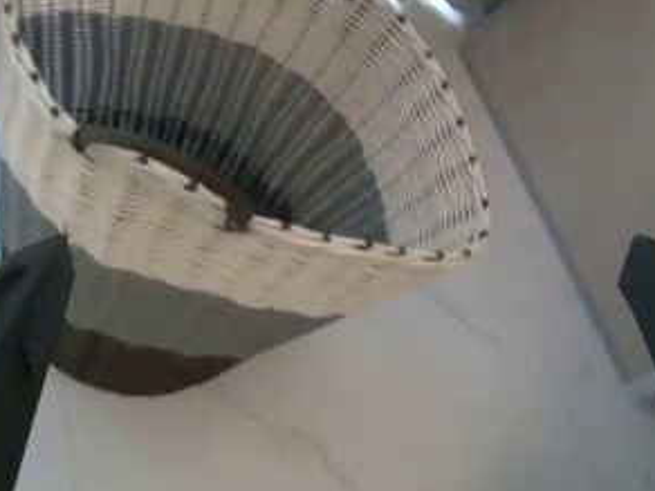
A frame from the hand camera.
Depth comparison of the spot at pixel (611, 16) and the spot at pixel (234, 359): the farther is the spot at pixel (611, 16).
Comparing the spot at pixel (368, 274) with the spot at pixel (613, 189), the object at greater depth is the spot at pixel (613, 189).
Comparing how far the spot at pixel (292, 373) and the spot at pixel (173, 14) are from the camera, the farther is the spot at pixel (292, 373).
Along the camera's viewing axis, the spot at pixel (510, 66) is 141.9 cm out.
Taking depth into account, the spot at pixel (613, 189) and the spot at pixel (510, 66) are 32.8 cm apart.
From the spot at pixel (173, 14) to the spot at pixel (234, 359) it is 36.7 cm.
